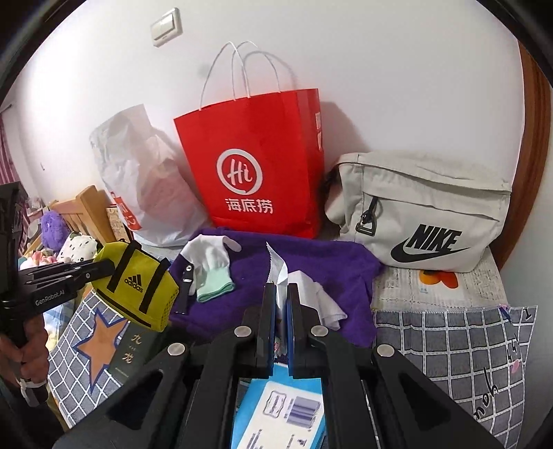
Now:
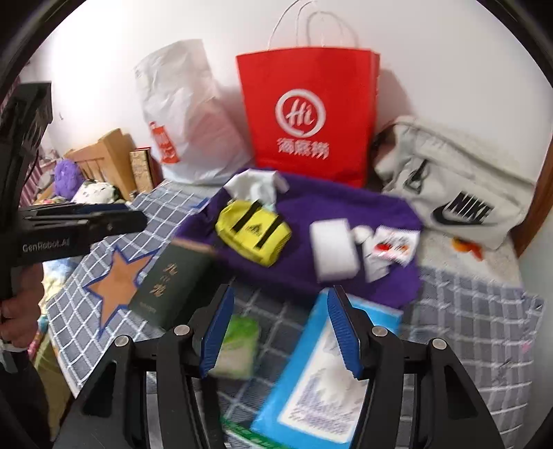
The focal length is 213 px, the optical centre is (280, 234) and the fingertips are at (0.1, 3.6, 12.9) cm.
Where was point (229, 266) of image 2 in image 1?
[188, 332]
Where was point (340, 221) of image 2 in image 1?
[294, 276]
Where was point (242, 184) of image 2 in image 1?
[197, 249]
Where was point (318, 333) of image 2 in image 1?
[258, 397]
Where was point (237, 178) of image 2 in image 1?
[191, 244]
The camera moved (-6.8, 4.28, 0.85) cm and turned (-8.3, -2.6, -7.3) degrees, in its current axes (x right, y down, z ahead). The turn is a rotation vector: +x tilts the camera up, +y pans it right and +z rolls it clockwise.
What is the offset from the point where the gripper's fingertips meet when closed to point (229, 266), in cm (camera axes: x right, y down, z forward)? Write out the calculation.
Match in image 1: (188, 332)
Lens distortion: too large to triangulate
Estimated depth ≈ 27.5 cm
Right of the camera ≈ -6.8 cm
Down from the camera ≈ 4.2 cm
Offset = (right, down, depth) − fingertips = (-6.8, 4.2, 27.5) − (0.1, 3.6, 12.9) = (-6.9, 0.6, 14.6) cm
If I closed now, would that point be between the fingertips? no
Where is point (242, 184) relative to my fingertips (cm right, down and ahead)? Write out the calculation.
Match in image 1: (197, 249)
Lens distortion: too large to triangulate
Estimated depth ≈ 35.8 cm
Right of the camera ≈ -6.6 cm
Down from the camera ≈ -8.7 cm
Offset = (right, down, depth) − fingertips = (-6.6, -8.7, 35.8) − (0.1, 3.6, 12.9) = (-6.7, -12.3, 22.9) cm
If I closed now, would that point be between the fingertips? no
